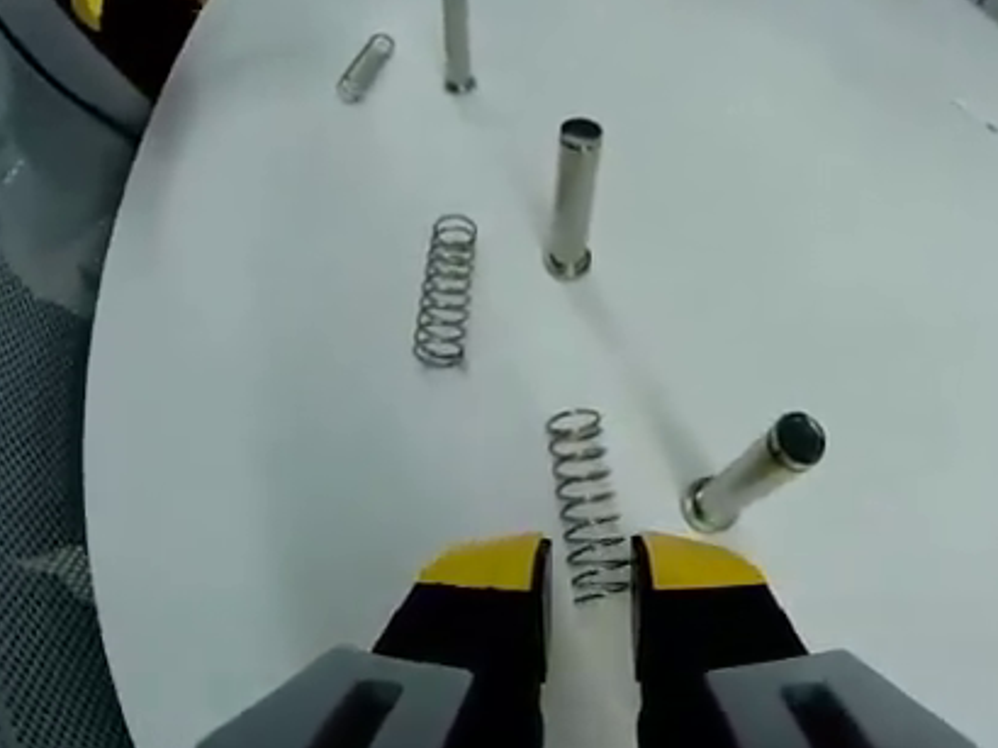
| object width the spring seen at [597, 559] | 0.6 inches |
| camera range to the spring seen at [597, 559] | 4.9 inches |
